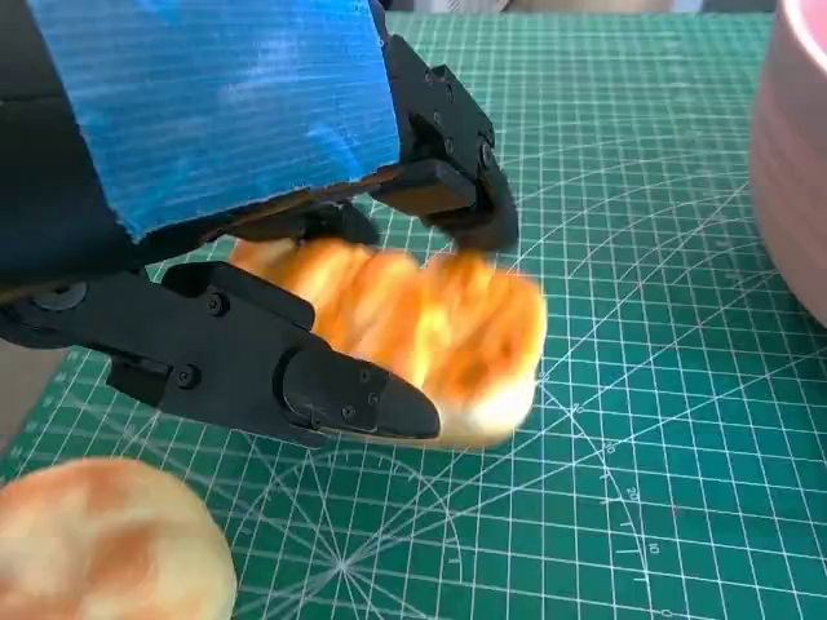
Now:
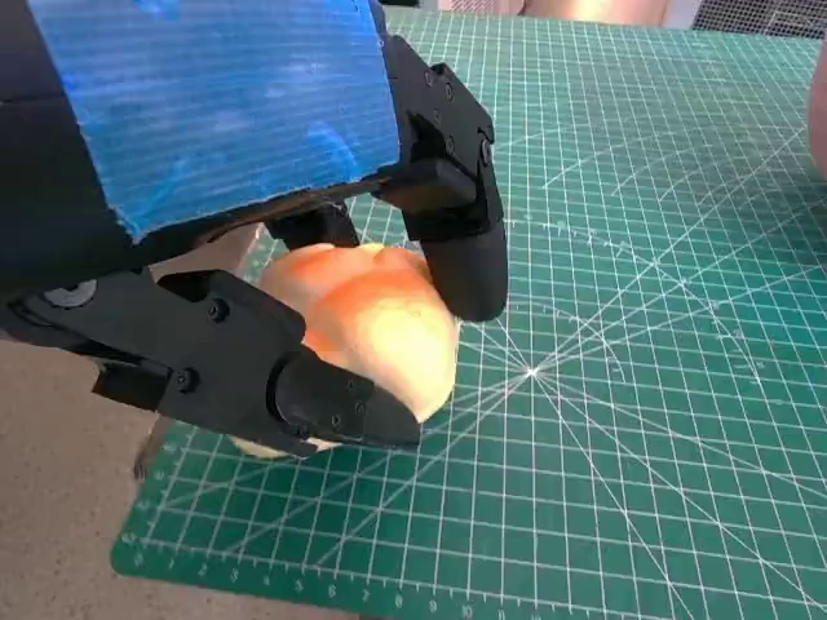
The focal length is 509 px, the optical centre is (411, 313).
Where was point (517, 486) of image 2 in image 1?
out of view
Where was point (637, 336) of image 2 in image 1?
[491, 505]
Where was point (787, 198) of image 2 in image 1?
[740, 264]
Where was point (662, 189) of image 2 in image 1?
[573, 260]
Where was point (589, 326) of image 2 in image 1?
[431, 490]
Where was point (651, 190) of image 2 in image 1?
[559, 264]
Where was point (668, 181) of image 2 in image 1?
[584, 248]
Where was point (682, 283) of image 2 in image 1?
[571, 413]
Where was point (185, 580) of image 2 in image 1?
out of view
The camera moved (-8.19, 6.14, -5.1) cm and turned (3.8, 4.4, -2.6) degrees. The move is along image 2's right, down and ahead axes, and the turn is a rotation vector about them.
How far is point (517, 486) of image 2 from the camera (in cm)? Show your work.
Match in image 1: out of view, so can't triangulate
Depth ≈ 16.4 cm
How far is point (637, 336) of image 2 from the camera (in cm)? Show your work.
Match in image 1: (491, 505)
Lens distortion: small
Without the rotation = (491, 505) rotated by (-3.8, -4.4, 2.6) degrees = (443, 545)
Disparity in y = 545 - 336 = 209 px
Pixels from centre = 545 - 313 = 232 px
Depth = (focal length × move down - pixels from centre × move ahead) / disparity = (509 × 6.14 - 232 × (-5.1)) / 209 = (3125.26 - (-1183.2)) / 209 = 4308.46 / 209 = 20.6 cm
